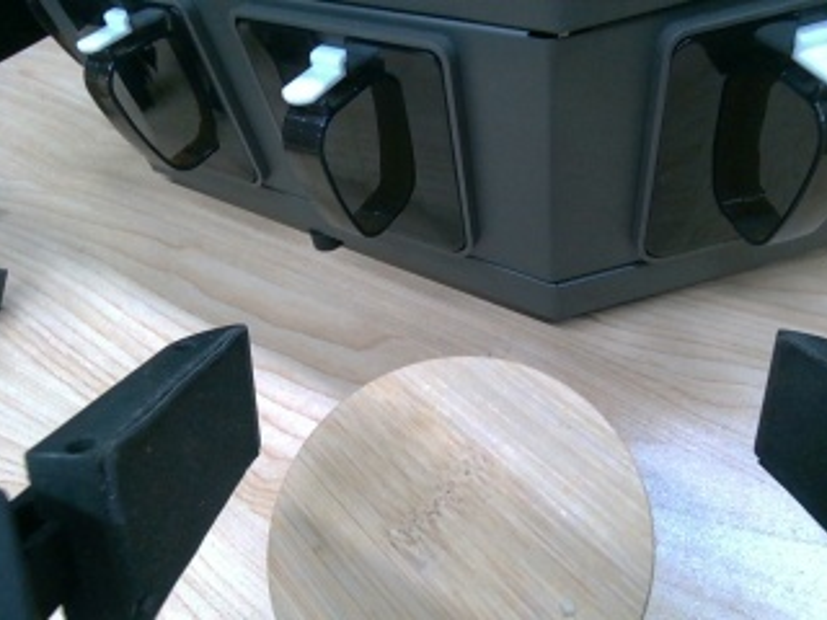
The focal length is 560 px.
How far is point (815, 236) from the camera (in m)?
0.214
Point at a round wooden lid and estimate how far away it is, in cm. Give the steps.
Position in the image: (463, 510)
Edge pixels: (282, 489), (642, 489)
Span in pixels = 642 - 282 = 360 px
Physical span ≈ 6.5 cm
Distance from the camera = focal length * physical span / span in pixels = 560 * 6.5 / 360 = 10.1 cm
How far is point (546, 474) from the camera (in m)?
0.101
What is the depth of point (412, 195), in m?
0.201
